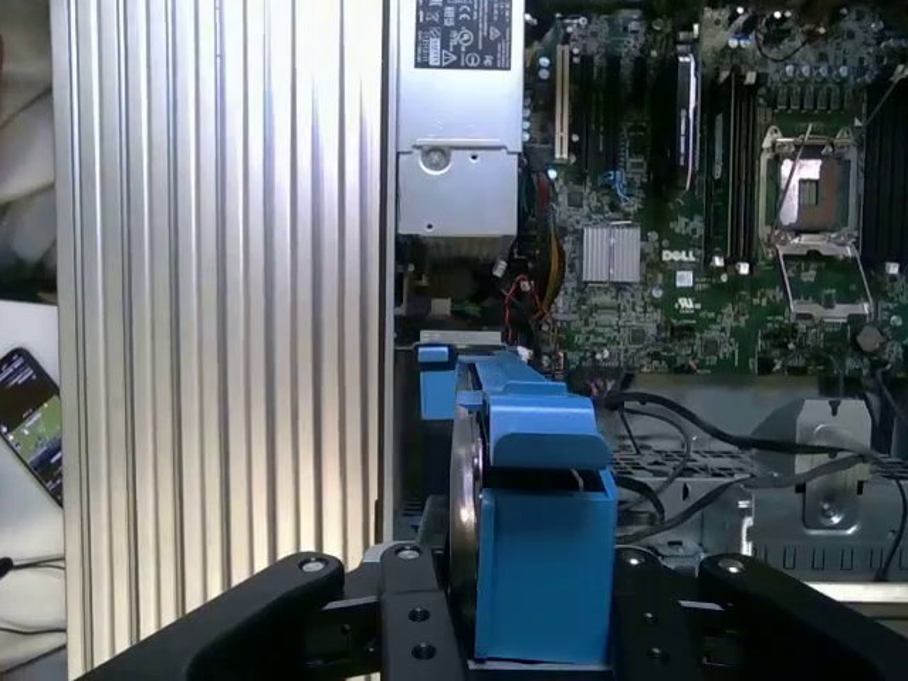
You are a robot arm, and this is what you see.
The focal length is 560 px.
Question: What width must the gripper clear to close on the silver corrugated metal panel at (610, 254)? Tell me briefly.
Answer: 4.3 cm or so.

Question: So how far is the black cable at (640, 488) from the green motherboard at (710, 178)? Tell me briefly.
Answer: Roughly 24.3 cm in a straight line.

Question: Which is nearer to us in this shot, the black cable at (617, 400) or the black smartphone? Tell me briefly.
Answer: Going with the black cable.

